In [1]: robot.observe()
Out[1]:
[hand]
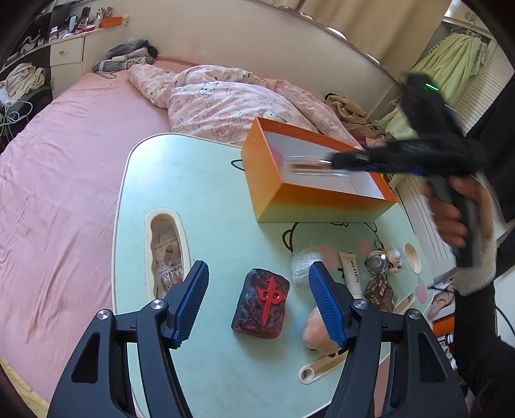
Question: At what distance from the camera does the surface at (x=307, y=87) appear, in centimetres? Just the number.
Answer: 109.8

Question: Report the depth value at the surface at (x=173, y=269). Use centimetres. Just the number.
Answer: 16.6

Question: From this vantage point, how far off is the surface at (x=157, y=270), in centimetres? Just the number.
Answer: 15.9

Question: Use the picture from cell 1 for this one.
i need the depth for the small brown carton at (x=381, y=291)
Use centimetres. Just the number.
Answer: 21.7

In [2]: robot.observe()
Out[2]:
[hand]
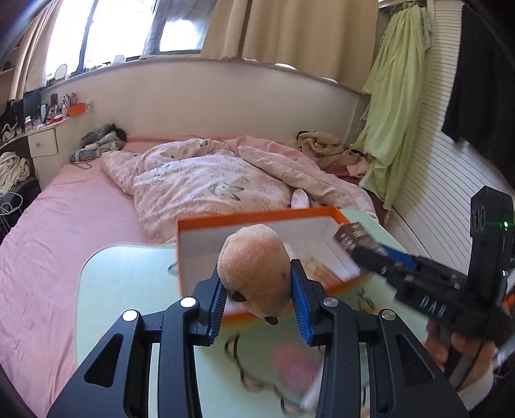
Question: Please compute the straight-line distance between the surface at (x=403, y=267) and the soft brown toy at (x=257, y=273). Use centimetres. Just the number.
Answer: 11.8

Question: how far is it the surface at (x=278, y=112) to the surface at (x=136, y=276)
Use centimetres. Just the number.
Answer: 121.7

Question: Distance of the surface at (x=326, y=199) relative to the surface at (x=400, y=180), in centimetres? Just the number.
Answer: 51.8

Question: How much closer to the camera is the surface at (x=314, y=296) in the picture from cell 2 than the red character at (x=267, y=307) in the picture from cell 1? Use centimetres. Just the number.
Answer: 6.6

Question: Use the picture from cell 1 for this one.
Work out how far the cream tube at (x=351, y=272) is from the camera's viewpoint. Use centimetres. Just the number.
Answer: 22.8

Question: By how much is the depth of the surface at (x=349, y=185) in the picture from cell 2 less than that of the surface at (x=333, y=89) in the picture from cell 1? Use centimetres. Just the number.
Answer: 36.8

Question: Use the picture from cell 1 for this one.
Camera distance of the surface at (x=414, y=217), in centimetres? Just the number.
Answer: 72.6

